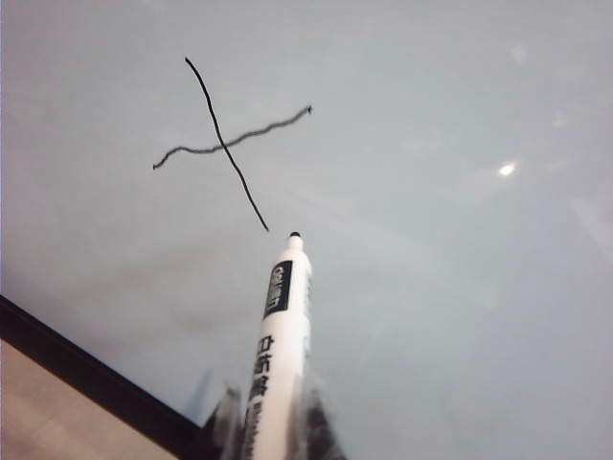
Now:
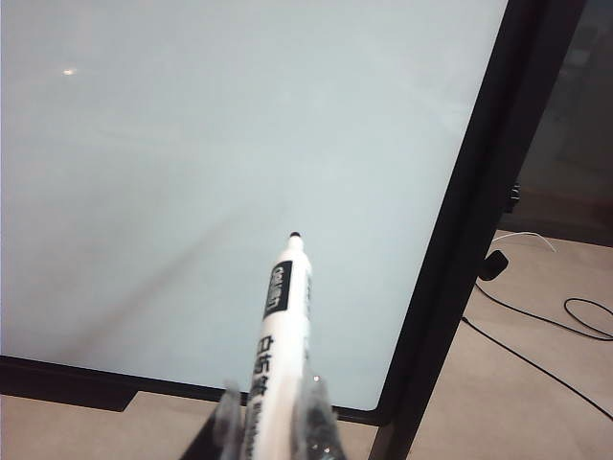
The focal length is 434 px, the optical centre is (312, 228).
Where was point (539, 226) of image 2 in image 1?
out of view
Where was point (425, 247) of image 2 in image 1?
out of view
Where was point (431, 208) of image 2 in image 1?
out of view
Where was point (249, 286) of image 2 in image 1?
out of view
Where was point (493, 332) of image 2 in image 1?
out of view
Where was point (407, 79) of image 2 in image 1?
out of view
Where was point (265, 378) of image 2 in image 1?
on the gripper
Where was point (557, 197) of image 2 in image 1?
out of view
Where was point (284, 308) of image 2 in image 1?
moved
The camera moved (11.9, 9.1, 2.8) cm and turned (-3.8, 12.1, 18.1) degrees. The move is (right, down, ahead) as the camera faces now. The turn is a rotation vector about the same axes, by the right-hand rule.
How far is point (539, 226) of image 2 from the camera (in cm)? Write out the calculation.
Match in image 1: out of view, so can't triangulate
Estimated depth ≈ 258.5 cm
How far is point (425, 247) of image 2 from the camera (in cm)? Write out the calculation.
Match in image 1: out of view, so can't triangulate
Estimated depth ≈ 31.6 cm
